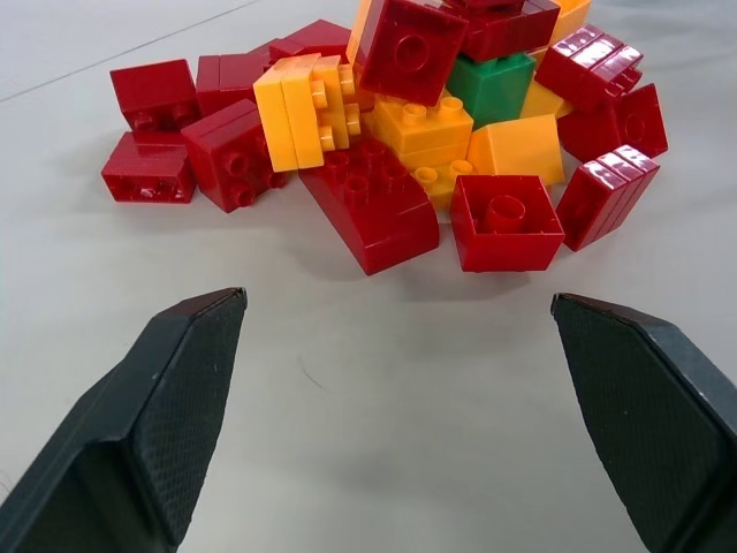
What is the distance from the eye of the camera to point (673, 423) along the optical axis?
64mm

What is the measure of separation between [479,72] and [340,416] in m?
0.137

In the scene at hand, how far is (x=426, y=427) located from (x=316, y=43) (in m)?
0.164

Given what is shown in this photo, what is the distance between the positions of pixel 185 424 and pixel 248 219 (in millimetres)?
131

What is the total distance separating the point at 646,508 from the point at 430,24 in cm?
14.0

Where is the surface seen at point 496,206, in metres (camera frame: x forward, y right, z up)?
(0.153, 0.043, 0.024)

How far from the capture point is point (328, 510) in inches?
4.69

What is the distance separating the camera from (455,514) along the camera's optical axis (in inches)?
4.68

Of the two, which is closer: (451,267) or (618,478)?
(618,478)

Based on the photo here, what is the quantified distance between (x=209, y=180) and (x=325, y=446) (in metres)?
0.116

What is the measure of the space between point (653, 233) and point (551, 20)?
0.093 m

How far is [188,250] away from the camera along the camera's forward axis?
180 mm

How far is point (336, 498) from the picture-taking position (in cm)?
12.1

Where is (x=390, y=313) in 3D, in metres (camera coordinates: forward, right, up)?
(0.161, 0.008, -0.013)

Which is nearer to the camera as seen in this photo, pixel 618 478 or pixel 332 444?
pixel 618 478

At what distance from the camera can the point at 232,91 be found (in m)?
0.186

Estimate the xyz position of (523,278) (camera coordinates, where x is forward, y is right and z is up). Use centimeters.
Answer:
(17.0, 5.8, 0.0)

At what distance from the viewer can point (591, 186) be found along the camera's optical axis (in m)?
0.153

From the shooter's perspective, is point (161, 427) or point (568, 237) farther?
point (568, 237)

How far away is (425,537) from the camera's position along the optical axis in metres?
0.116

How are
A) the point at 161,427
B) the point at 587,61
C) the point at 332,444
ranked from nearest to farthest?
the point at 161,427, the point at 332,444, the point at 587,61

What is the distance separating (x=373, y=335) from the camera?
0.509 ft

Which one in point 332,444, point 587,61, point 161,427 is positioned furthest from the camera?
point 587,61
